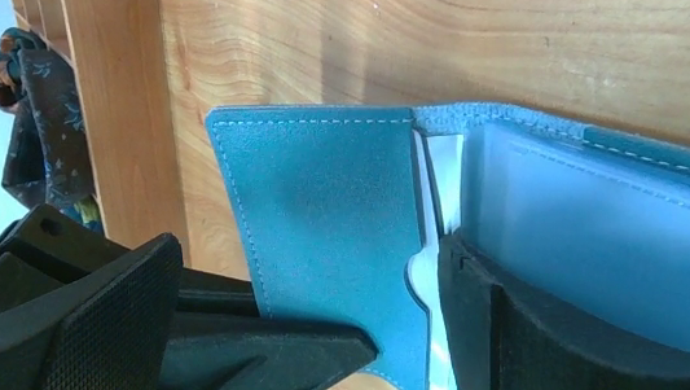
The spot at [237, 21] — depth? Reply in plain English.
The camera is 229 mm from the spot at [237, 21].
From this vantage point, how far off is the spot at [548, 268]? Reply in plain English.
It's about 120 mm away.
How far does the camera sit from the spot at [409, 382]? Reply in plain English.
I'd estimate 183 mm.
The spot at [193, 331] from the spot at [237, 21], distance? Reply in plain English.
Around 127 mm.
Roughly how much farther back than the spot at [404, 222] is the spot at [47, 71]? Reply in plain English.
157 mm behind.
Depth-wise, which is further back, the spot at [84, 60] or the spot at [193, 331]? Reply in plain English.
The spot at [84, 60] is farther.
